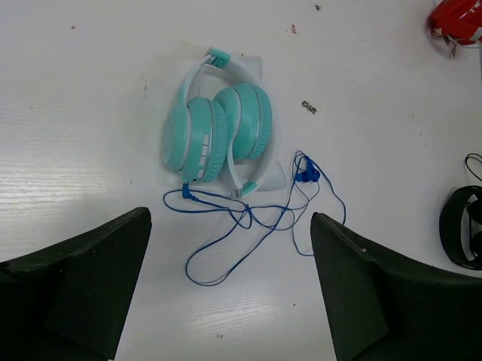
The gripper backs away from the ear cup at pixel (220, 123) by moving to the right.
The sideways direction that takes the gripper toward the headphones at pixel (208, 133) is left.
